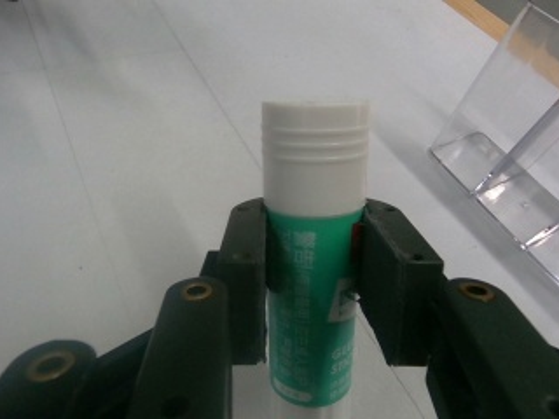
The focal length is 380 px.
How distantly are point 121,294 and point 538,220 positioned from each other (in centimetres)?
21.6

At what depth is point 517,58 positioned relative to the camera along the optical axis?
18.7 centimetres

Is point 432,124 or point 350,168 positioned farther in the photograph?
point 432,124

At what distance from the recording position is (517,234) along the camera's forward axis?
219 millimetres

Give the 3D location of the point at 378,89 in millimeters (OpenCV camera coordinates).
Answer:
(75, -91, 289)

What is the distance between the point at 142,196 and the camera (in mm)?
198

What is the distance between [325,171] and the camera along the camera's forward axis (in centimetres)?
8.2

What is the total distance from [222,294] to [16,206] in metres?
0.163

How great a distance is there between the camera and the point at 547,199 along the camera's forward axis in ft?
0.647

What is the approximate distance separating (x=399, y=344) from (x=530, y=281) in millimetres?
175

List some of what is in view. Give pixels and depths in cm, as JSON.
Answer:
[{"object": "glue stick", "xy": [311, 288], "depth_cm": 8.9}, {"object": "organizer", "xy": [540, 131], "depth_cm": 18.9}, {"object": "white ribbed cap", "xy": [315, 152], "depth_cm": 8.0}]

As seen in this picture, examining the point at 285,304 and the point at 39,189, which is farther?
the point at 39,189

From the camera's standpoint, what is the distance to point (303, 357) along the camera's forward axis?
0.095 m

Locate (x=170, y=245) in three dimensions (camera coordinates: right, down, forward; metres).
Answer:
(-0.053, 0.017, 0.184)

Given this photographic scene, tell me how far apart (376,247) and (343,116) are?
0.029 meters

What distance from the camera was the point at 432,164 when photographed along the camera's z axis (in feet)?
0.821

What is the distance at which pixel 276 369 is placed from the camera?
0.101 m

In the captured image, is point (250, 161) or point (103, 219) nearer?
point (103, 219)
